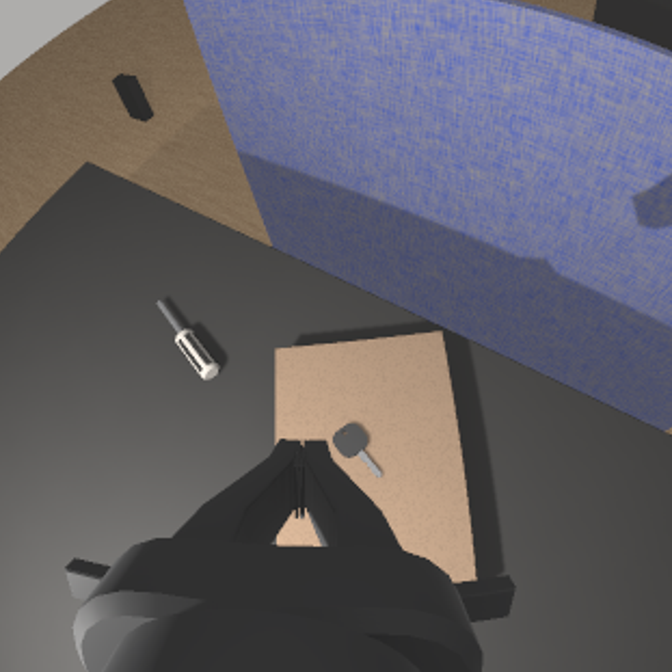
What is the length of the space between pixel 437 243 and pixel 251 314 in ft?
1.799

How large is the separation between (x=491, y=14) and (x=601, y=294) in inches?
21.63

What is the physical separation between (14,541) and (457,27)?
0.855 m

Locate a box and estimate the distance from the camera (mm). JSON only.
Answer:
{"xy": [396, 433], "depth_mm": 395}

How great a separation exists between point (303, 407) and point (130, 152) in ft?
6.691

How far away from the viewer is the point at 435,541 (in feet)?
1.147

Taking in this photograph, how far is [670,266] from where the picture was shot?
59.9 cm

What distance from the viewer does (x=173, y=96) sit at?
6.943 feet

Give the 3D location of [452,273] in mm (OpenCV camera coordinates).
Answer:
(262, -137, 987)

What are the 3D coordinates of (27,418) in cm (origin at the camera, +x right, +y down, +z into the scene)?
(-38.7, 11.6, 47.6)

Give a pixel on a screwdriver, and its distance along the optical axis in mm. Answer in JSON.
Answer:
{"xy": [193, 348], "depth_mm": 468}

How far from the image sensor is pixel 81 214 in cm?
62.4

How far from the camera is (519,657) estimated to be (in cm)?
31.7

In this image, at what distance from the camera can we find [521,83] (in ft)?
1.661

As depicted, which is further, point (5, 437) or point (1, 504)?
point (5, 437)

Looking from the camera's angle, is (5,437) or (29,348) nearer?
(5,437)

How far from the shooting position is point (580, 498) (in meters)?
0.374

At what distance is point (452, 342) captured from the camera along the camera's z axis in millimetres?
462

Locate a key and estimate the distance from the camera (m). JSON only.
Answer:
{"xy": [353, 444], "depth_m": 0.392}
